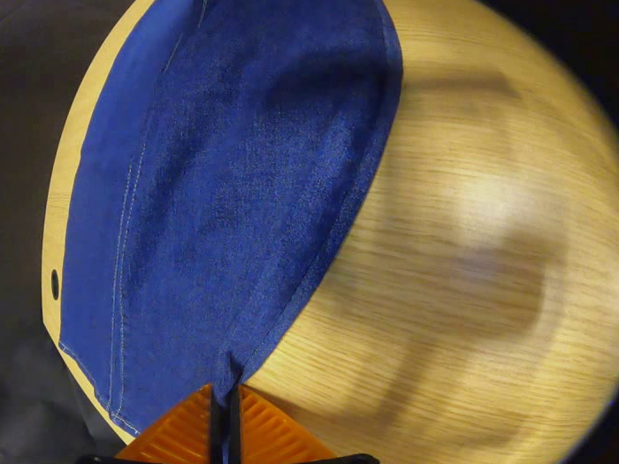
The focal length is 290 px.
- Along the viewing direction, how far away is the surface at (x=47, y=445), in cm? Roughly is fine. Tell me briefly.
- Somewhere near 27 cm.
- Is the surface at (x=292, y=133) at less than 36 cm from the camera? (yes/no)
- Yes.
- Between the surface at (x=34, y=238) and the surface at (x=389, y=95), which is further from where the shot was taken? Tell me briefly.
- The surface at (x=34, y=238), it's more distant.
- Work out how far the surface at (x=292, y=133) is from the surface at (x=276, y=296). Report lengths in cm. Roughly is fine. Tell me briefly.
- ~10 cm
- What distance separates the surface at (x=223, y=223) from the camera, in cm? Roughly is fine. Tell me briefly.
- Roughly 16 cm from the viewpoint.
